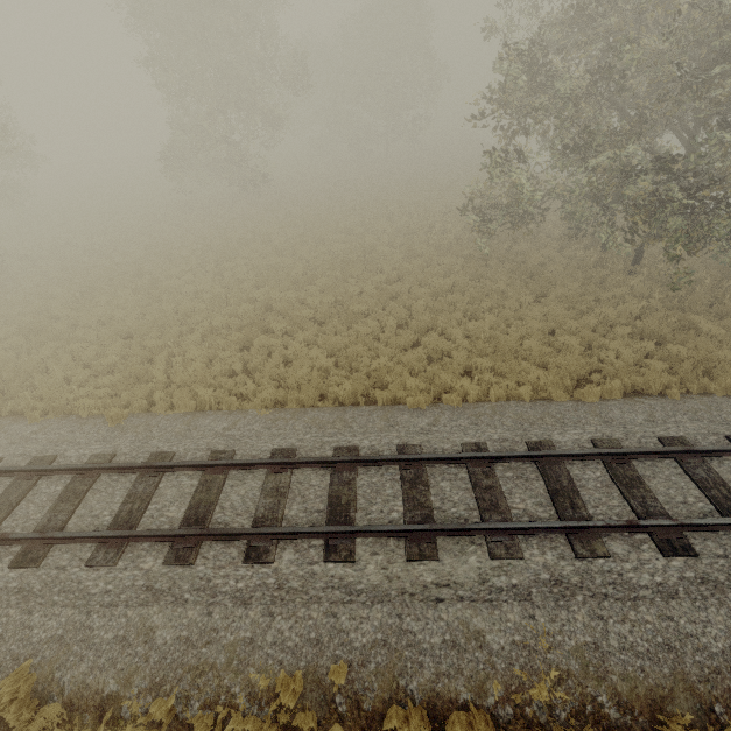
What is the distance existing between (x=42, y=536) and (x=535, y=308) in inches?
578

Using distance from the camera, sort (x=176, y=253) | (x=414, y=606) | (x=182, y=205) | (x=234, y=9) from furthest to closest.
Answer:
(x=182, y=205)
(x=234, y=9)
(x=176, y=253)
(x=414, y=606)

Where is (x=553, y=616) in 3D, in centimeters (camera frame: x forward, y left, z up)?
(567, -283, -378)

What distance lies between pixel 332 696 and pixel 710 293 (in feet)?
55.7

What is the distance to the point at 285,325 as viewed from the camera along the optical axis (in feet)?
43.8

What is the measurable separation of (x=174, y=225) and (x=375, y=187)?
15277mm

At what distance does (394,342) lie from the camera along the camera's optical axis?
1214cm

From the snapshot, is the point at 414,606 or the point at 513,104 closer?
the point at 414,606

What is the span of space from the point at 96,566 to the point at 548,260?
734 inches

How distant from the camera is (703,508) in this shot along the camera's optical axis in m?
6.72

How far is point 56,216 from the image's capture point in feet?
95.0

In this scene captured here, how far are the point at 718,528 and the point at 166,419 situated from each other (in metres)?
11.7

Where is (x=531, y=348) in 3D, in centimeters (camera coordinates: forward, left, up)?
(1155, -512, 55)

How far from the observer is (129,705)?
530 centimetres

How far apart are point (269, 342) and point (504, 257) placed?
1136cm

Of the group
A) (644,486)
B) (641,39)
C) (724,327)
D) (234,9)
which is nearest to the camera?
(644,486)

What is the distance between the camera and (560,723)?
5.00 m

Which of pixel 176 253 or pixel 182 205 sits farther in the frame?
pixel 182 205

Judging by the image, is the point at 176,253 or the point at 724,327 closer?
the point at 724,327

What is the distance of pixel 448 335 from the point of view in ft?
41.6

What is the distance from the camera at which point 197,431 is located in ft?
30.1

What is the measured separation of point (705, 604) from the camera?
5.68 metres
